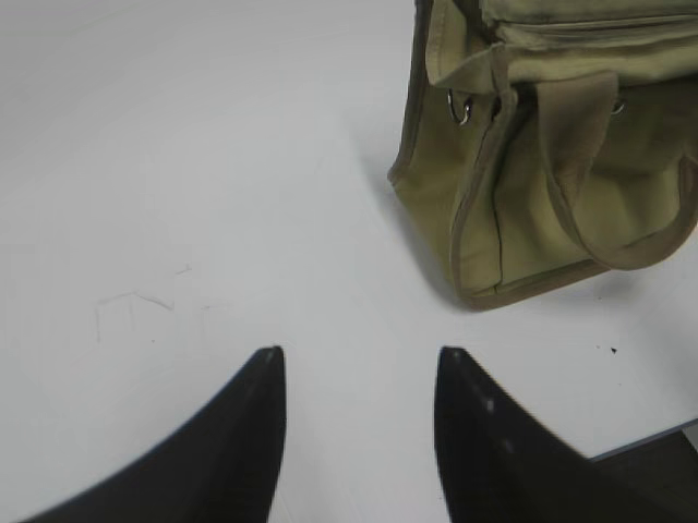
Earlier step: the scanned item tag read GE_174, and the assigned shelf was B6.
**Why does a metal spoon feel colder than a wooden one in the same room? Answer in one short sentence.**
Metal conducts heat away from your hand faster than wood does.

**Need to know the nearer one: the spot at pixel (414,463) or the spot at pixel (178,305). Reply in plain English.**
The spot at pixel (414,463) is closer.

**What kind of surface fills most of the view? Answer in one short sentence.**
It is a smooth white surface with a few dark marks on it.

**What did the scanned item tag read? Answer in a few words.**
GE_174

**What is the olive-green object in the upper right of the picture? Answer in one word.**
Bag

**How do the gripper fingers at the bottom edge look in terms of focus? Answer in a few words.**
Blurry and out of focus

